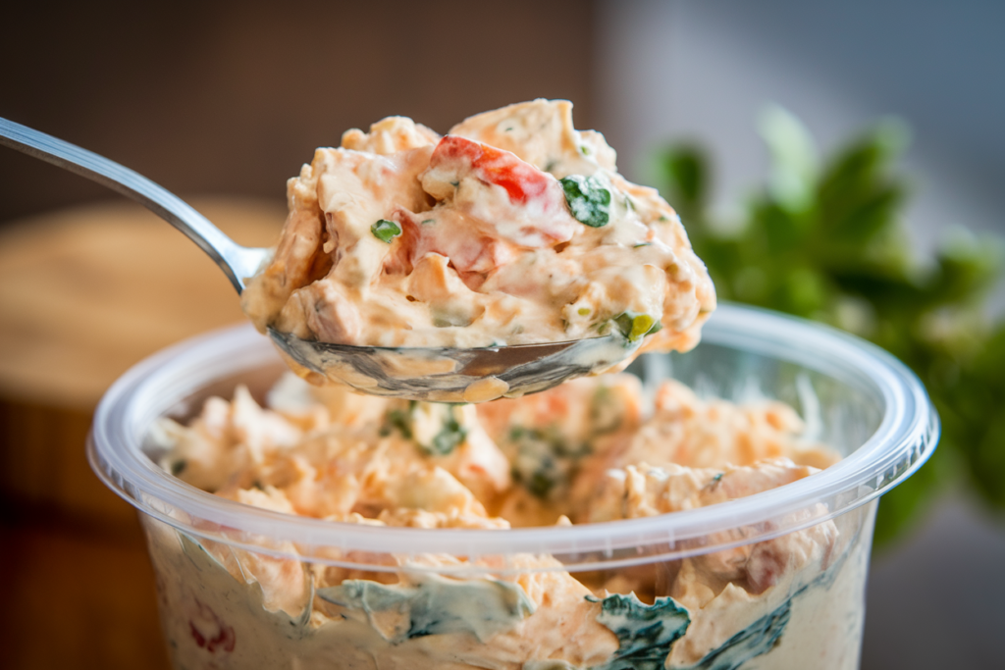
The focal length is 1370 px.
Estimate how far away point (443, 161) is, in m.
0.189
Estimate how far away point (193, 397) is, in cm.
24.3
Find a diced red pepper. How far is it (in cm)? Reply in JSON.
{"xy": [493, 167], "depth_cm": 18.6}
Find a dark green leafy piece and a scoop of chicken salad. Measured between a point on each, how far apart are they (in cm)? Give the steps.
Dark green leafy piece: at (438, 605), depth ≈ 17.6 cm
Scoop of chicken salad: at (478, 240), depth ≈ 18.8 cm
Gap across the image ≈ 4.8 cm
Depth gap = 18.8 - 17.6 = 1.2 cm
Distance = sqrt(gap across the image^2 + depth gap^2) = sqrt(4.8^2 + 1.2^2) = 4.9 cm
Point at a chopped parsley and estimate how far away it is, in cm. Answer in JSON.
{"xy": [425, 425], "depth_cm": 22.1}
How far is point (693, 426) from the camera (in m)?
0.226
